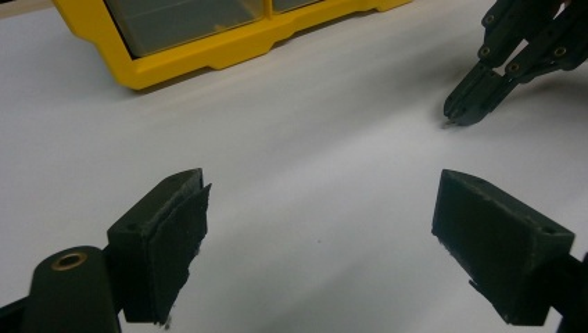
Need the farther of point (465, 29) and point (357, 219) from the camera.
point (465, 29)
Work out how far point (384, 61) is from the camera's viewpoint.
11 in
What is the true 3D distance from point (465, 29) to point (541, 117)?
5 in
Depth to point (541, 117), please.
9 in
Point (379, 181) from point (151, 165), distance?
6 in
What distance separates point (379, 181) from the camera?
8 in
